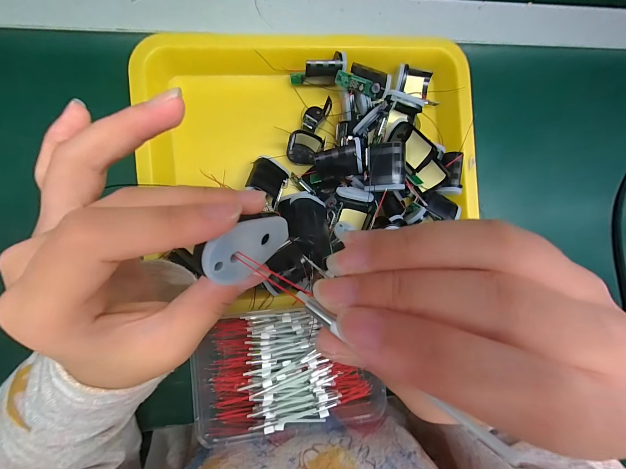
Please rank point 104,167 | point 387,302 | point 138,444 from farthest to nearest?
point 138,444 → point 104,167 → point 387,302

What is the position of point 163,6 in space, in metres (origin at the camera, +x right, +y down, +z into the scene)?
(-0.151, -0.229, 0.281)

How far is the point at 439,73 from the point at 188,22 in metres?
0.27

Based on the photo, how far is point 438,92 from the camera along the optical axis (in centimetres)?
31.0

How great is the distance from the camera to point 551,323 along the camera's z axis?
6.5 centimetres

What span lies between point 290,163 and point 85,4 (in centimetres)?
25.4

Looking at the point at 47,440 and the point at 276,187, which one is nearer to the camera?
the point at 47,440

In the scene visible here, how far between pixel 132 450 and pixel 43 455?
0.12 metres

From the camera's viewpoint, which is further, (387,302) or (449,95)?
(449,95)

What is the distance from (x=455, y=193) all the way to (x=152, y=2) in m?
0.36

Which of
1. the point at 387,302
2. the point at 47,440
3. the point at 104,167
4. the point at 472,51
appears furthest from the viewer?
the point at 472,51

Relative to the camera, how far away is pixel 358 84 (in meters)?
0.27

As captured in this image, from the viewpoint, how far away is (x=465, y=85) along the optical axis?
0.957 ft

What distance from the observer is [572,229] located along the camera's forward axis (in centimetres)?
34.1

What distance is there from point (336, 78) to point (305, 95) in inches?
1.65

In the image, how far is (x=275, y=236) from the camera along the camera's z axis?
0.363ft

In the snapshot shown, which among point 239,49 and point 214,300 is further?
point 239,49

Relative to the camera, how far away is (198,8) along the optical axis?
28.2 cm

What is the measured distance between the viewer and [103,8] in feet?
0.92

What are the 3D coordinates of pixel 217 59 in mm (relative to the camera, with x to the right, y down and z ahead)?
(-92, -170, 271)

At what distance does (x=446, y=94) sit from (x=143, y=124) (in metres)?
0.31

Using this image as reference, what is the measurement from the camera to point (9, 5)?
267mm

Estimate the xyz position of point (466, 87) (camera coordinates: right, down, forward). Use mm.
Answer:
(160, -154, 292)
